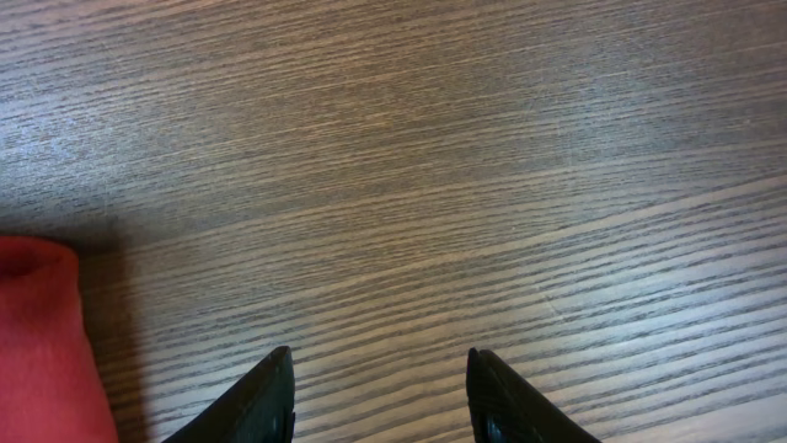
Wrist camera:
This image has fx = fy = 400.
- gripper has to go right for the red cloth near <53, 398>?
(A) No
(B) Yes
- A
- fingertips to the red cloth near <53, 398>, forward component along the tool axis only?
(A) 0.027 m
(B) 0.051 m
(C) 0.097 m
(D) 0.183 m
- A
- To have my jaws aim straight at the red cloth near <53, 398>, which way in my camera view: up or down?
(A) up
(B) down
- B
